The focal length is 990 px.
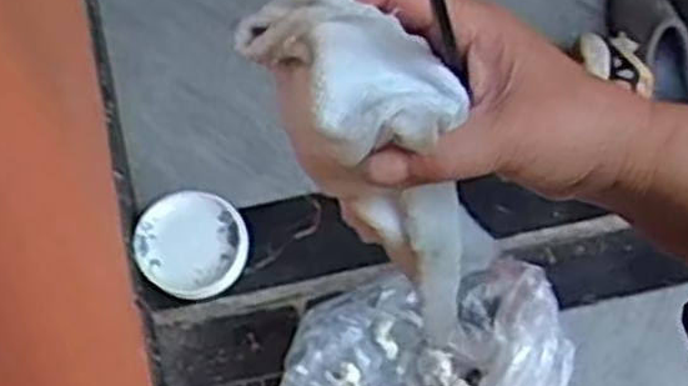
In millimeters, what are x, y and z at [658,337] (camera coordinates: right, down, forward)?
(478, 221, 1524)

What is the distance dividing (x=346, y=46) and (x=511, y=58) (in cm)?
6.2

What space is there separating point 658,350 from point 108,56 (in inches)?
39.44

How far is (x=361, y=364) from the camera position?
1466 mm

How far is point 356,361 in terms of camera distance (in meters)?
1.464

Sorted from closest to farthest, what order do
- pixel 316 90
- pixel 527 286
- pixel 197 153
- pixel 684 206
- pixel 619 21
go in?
1. pixel 316 90
2. pixel 684 206
3. pixel 527 286
4. pixel 197 153
5. pixel 619 21

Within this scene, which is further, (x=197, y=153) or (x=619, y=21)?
(x=619, y=21)

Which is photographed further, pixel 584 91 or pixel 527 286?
pixel 527 286

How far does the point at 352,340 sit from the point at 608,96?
3.662 feet

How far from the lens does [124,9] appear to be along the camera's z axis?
1746 mm

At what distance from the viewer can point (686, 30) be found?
5.230ft

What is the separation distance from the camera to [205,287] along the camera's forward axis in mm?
1511

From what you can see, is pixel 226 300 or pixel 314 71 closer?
pixel 314 71

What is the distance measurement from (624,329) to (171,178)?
0.755 m

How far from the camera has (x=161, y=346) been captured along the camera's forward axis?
1.506m

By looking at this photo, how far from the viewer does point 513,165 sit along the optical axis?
362 millimetres

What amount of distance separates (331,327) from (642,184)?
1108mm

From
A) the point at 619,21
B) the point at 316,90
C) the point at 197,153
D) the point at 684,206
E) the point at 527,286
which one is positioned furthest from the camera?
the point at 619,21

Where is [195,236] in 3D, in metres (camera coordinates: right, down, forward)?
(-0.227, 0.067, 1.504)

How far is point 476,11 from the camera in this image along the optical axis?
376mm

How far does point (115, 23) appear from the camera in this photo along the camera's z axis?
67.88 inches

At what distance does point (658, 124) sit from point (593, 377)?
1.188 metres

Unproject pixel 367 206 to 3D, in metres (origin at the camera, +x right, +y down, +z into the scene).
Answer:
(0.009, 0.005, 0.387)
